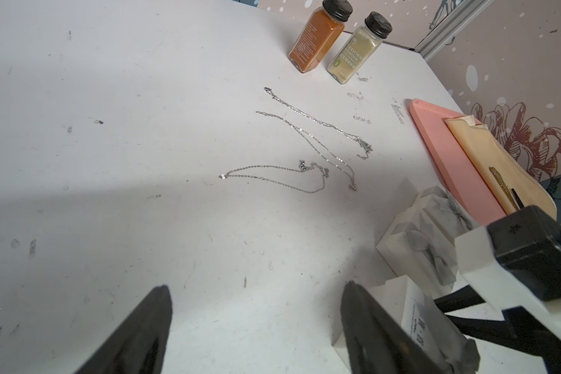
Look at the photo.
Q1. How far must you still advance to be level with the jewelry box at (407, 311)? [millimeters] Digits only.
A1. 63

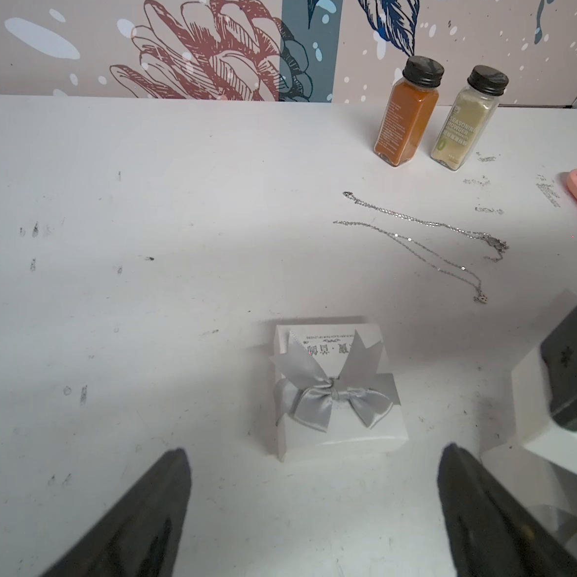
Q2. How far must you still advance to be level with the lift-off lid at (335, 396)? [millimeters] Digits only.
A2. 82

